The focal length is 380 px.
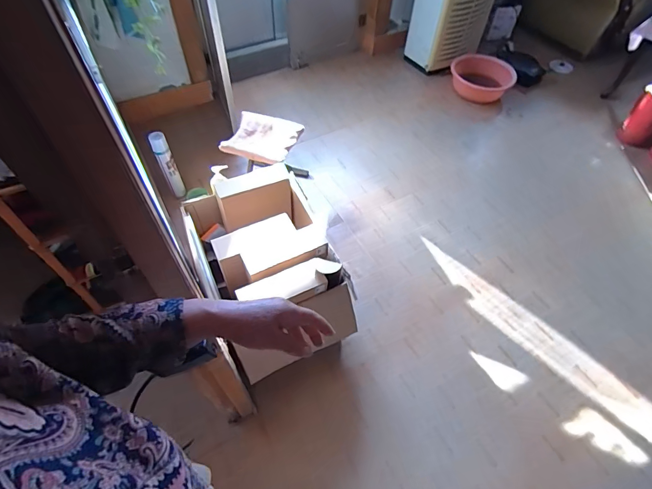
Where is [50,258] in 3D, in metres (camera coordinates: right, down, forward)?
(-0.800, 0.040, 1.099)

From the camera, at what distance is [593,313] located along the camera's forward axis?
5.149 feet

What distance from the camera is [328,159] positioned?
77.69 inches

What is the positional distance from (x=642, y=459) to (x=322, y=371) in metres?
1.09

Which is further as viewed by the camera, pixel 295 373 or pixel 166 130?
pixel 166 130

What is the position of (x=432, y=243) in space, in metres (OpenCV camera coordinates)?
(0.479, -0.003, 1.706)

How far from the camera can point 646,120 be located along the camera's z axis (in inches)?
84.26

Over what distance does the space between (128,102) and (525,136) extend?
229.8 centimetres

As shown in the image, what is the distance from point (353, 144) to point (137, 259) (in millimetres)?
1711

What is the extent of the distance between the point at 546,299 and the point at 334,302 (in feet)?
3.32

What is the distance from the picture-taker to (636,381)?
4.610 feet

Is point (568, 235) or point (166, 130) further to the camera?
point (166, 130)

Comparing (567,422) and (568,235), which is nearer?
(567,422)

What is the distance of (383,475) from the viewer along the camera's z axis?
120.4cm

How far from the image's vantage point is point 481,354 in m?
1.42

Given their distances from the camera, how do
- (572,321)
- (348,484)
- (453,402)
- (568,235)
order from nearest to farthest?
(348,484), (453,402), (572,321), (568,235)

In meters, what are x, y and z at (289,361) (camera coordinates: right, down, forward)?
(-0.111, 0.350, 1.139)

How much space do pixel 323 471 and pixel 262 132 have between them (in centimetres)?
130.6

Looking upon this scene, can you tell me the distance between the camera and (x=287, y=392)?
4.286ft

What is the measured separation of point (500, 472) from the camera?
3.979ft

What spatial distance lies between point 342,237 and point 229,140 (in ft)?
2.08

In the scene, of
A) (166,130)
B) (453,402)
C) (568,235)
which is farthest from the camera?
(166,130)

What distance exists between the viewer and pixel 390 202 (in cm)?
184.9
